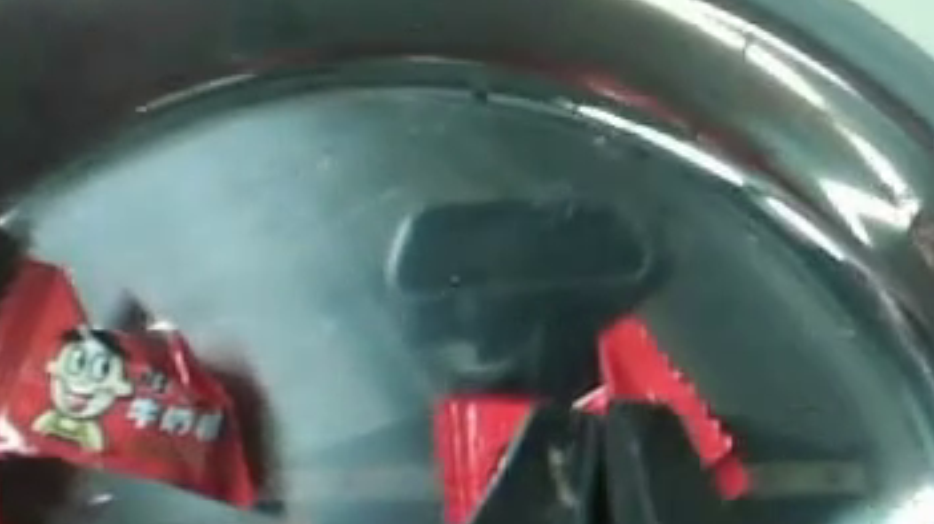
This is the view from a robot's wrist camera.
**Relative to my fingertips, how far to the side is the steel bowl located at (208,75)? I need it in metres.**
Left 0.058 m

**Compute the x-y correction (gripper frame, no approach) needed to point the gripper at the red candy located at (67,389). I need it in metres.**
Left 0.072 m, down 0.021 m

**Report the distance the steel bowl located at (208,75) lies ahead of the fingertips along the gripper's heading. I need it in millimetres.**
86 mm

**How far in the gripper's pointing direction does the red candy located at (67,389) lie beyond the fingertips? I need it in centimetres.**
5.4 cm

